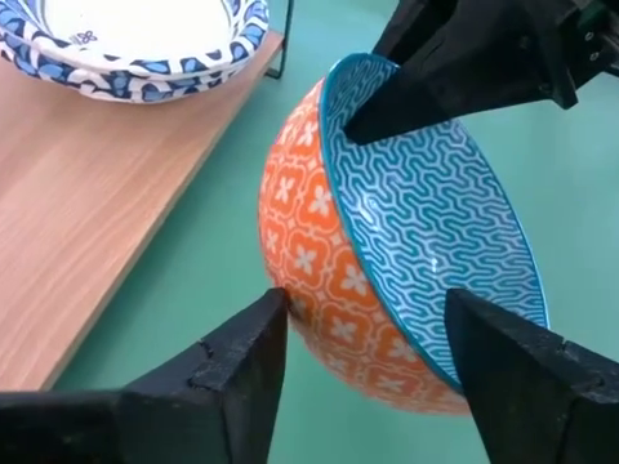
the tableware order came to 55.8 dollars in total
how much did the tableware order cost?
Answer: 55.8 dollars
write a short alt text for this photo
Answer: black grippers hold a tilted orange and blue patterned bowl over a green surface.
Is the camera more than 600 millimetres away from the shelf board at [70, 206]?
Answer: no
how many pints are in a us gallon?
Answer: 8 pints
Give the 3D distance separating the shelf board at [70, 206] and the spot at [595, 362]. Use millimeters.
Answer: About 293 millimetres, straight-line.
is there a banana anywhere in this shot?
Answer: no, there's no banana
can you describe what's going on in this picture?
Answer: a bowl with an orange floral outside and a blue wavy-patterned inside is tilted between black gripper fingers. a blue and white dish sits on a wooden board at the upper left, and the background is plain green.
